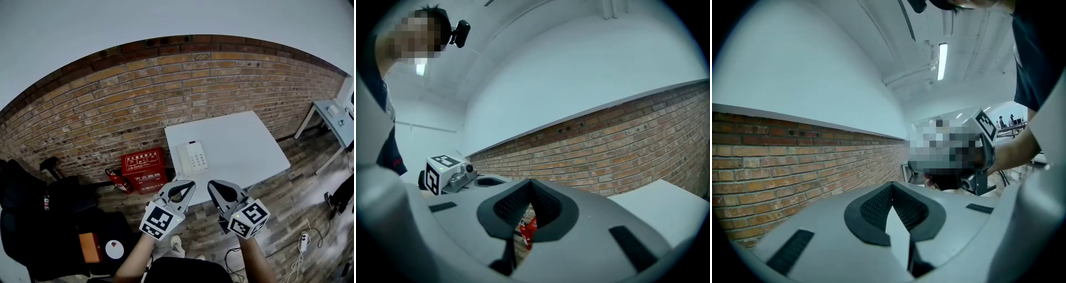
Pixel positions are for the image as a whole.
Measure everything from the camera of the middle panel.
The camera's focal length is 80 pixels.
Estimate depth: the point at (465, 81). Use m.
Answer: 1.526
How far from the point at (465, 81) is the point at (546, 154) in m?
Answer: 2.556
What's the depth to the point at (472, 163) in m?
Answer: 1.793
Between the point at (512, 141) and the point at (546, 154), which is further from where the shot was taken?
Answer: point at (512, 141)
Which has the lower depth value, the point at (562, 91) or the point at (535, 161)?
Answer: point at (562, 91)
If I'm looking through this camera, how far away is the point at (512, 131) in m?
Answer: 0.871
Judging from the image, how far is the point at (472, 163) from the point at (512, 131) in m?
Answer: 1.721
